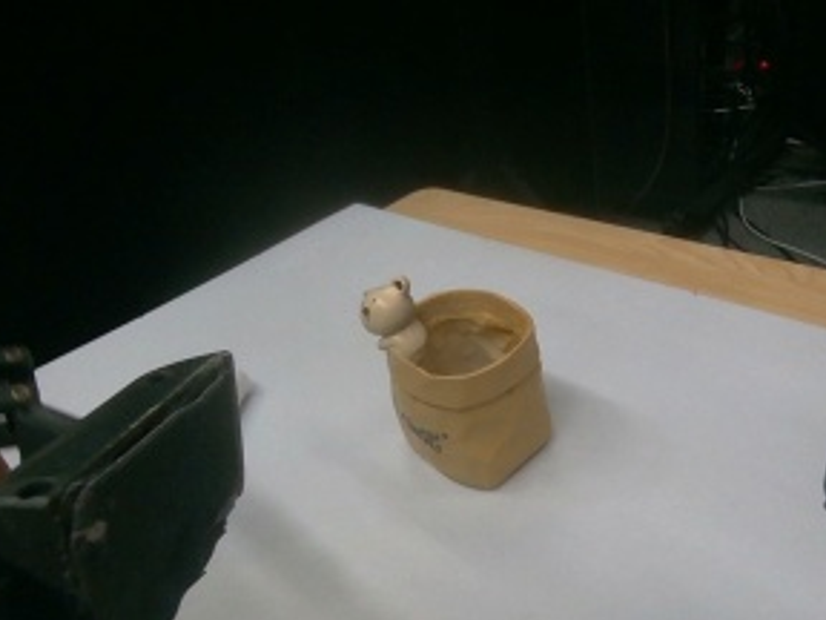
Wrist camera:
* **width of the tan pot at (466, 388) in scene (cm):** 8
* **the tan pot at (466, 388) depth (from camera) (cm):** 28
